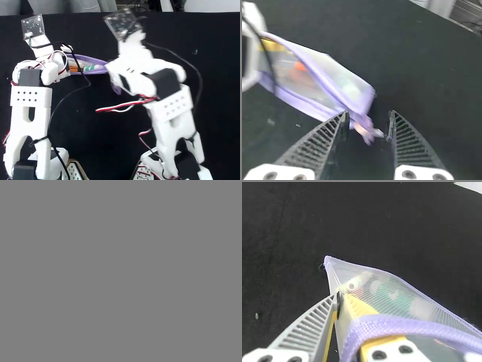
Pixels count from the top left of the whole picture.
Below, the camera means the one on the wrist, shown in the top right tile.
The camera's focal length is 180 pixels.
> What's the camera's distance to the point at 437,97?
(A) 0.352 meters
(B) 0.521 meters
(A)
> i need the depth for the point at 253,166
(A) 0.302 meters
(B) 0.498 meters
(A)
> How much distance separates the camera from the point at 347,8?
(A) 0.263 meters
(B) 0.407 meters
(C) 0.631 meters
(B)
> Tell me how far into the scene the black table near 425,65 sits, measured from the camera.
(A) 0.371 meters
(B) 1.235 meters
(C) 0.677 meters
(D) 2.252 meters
(A)
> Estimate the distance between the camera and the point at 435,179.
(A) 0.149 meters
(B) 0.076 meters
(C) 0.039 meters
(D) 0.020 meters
(B)
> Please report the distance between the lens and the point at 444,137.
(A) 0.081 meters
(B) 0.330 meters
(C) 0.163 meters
(B)
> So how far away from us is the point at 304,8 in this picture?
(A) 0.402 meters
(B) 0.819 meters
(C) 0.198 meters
(A)
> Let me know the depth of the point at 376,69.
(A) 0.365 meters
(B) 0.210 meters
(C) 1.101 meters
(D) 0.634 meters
(A)
